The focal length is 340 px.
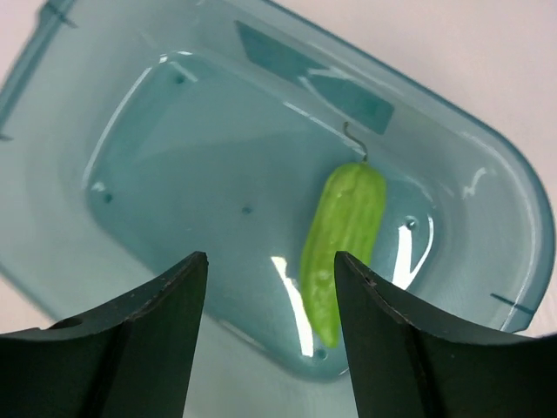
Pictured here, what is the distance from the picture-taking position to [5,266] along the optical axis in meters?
0.237

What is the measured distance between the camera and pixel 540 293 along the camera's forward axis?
0.179 m

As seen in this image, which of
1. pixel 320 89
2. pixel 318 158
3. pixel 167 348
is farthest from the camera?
pixel 318 158

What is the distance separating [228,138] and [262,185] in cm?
5.2

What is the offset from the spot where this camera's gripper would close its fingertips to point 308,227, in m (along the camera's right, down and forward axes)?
(0.029, -0.007, 0.134)

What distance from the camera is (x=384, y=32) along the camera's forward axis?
0.279 meters

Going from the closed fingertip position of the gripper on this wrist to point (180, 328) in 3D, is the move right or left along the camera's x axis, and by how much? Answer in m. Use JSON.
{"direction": "left", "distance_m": 0.027}

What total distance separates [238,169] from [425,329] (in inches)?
9.52

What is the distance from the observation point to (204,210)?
0.980ft

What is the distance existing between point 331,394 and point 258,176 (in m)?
0.190

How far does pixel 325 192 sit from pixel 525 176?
0.115 m

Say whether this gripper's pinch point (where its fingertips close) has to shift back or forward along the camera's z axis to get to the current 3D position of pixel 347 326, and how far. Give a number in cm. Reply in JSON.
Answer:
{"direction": "back", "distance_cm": 2.8}

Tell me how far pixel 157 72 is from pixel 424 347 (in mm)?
312

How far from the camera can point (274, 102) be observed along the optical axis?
28.8 centimetres

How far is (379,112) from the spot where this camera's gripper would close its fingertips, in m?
0.132

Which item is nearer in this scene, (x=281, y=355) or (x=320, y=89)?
(x=320, y=89)

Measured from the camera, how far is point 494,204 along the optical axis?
20.2 cm

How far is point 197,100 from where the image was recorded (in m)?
0.303

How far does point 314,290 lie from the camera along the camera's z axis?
239 millimetres

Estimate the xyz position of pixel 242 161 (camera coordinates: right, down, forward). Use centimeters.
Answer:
(-3.1, -4.3, 29.5)

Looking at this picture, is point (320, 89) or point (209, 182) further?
point (209, 182)

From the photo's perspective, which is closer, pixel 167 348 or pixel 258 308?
pixel 167 348

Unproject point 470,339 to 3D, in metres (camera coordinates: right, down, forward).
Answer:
(0.035, 0.023, 0.061)

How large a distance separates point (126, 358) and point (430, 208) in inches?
9.84

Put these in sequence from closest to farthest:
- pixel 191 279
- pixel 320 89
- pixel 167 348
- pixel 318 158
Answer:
pixel 167 348, pixel 191 279, pixel 320 89, pixel 318 158

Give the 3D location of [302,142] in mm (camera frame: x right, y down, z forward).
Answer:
(20, -58, 286)

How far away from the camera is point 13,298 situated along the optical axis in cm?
32.7
